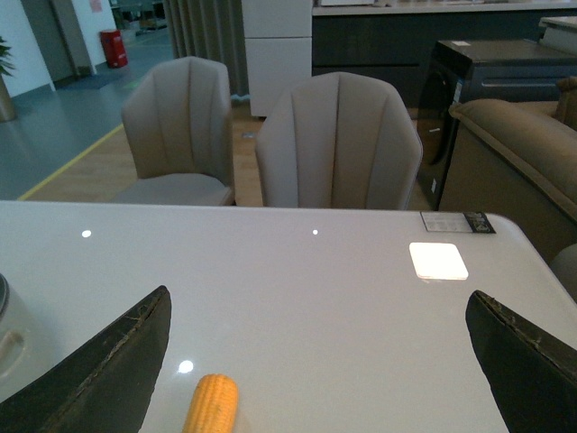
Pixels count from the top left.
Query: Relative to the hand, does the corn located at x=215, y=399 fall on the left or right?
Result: left
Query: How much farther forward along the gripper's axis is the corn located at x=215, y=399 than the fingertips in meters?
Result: around 0.159 m
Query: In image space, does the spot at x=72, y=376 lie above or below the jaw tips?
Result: below
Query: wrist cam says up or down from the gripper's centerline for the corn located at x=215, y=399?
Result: down
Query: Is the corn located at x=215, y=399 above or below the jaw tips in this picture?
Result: below
